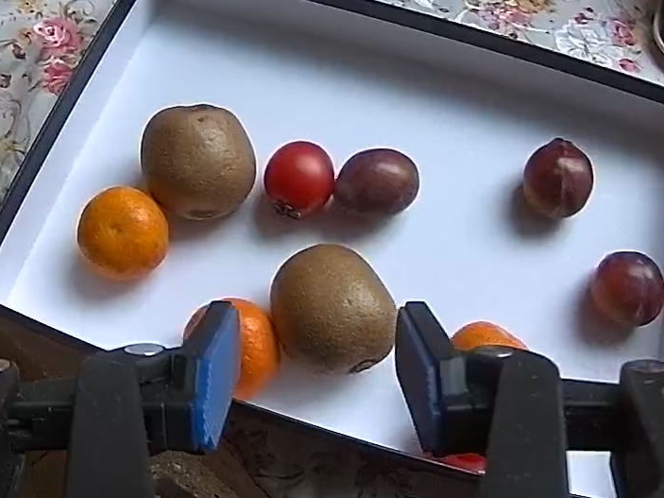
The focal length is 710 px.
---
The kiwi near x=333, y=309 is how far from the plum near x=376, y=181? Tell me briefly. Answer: 2.7 inches
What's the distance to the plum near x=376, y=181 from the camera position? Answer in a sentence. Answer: It's about 12.6 inches away.
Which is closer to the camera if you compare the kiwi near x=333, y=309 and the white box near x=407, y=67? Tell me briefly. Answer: The kiwi, it seems.
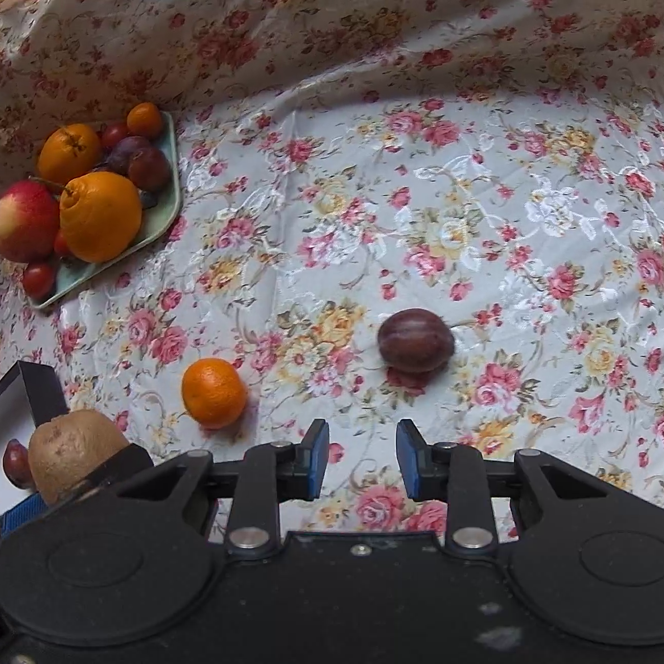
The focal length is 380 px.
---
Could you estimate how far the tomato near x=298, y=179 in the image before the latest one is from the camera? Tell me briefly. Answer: About 12.7 inches.
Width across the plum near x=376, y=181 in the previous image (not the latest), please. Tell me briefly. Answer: Looks like 1.5 inches.
